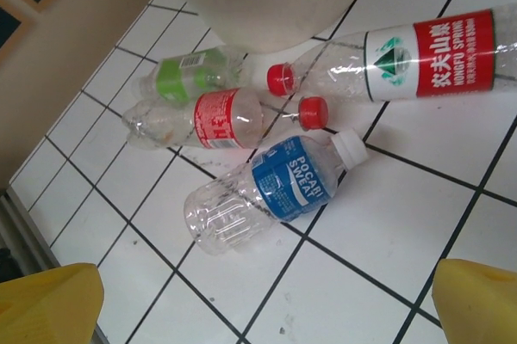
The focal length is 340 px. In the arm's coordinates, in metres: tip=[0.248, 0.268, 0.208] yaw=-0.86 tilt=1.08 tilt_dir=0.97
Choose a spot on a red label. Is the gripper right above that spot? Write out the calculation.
Red label: pixel (426, 54)
Where the gripper would land: (385, 329)
Offset right in the picture ≈ 0.077 m
Offset up in the picture ≈ 0.179 m
Picture right, in the arm's axes = (cos(yaw), sin(yaw)) = (cos(-0.86), sin(-0.86)) = (0.652, -0.758)
Picture up, in the arm's axes = (-sin(yaw), cos(yaw)) = (0.758, 0.652)
Move = offset right · picture right + offset up · picture up = 0.077 · (0.652, -0.758) + 0.179 · (0.758, 0.652) = (0.186, 0.058) m
Target = tip + move = (0.248, 0.268) + (0.186, 0.058) = (0.434, 0.326) m
Distance to move = √(0.186² + 0.058²) = 0.195 m
Lined up (within 0.02 m)? 0.195 ≥ 0.02, so no
